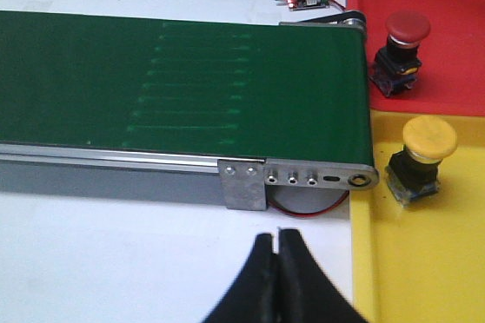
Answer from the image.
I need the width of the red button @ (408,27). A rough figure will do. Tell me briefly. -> The width of the red button @ (408,27) is 37 millimeters.
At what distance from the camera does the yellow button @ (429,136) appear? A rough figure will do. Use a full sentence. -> Measured from the camera, the yellow button @ (429,136) is 305 millimeters away.
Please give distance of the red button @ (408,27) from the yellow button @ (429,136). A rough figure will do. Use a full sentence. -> A string stretched from the red button @ (408,27) to the yellow button @ (429,136) would measure 118 millimeters.
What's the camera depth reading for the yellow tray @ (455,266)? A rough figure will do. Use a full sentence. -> The camera sees the yellow tray @ (455,266) at a depth of 326 millimeters.
